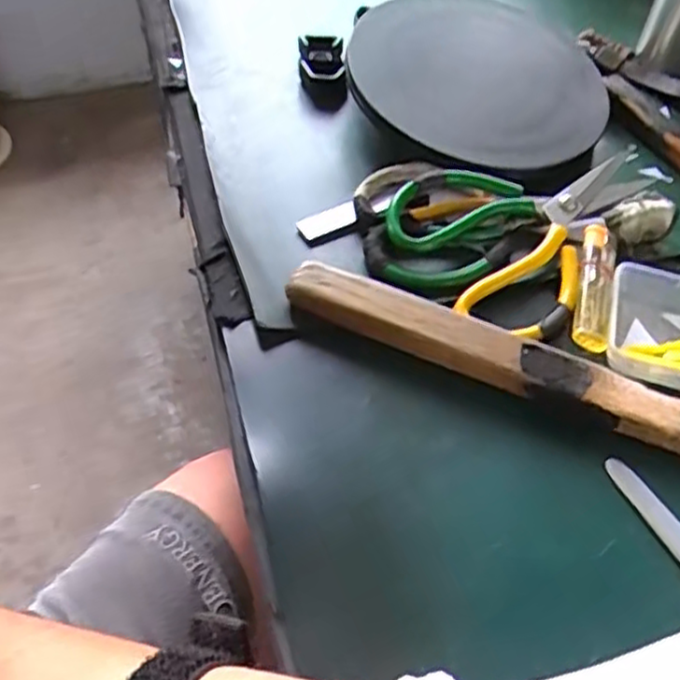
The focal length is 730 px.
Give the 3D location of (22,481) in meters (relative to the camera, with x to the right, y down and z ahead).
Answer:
(-0.512, 0.229, 1.175)

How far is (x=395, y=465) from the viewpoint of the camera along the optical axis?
1.252 ft

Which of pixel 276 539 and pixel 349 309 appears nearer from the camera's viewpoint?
pixel 276 539

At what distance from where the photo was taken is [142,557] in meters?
0.46

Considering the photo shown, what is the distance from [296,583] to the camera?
0.36 metres

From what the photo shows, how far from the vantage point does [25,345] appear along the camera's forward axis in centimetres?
129.8

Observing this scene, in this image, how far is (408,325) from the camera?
41.0cm

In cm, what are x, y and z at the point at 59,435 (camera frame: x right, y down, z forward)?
(-46.0, 15.7, 119.4)

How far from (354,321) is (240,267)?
85mm

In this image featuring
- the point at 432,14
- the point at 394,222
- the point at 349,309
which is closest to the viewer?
the point at 349,309

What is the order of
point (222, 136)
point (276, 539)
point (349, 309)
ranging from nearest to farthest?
1. point (276, 539)
2. point (349, 309)
3. point (222, 136)

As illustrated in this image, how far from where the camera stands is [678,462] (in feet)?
1.27

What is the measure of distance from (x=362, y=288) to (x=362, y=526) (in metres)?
0.14

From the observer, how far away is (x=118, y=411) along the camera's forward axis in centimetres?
132.1

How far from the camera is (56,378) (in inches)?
51.27

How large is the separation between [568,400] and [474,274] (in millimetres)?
105

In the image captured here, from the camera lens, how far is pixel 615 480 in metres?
0.38

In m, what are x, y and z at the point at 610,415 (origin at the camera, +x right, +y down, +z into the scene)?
(0.144, 0.040, 0.388)

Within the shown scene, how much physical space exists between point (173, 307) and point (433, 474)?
1110 mm

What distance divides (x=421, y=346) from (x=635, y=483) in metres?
0.13

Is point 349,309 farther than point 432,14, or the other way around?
point 432,14

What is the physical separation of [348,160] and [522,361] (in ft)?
0.80

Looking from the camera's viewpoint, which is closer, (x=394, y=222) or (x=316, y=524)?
(x=316, y=524)
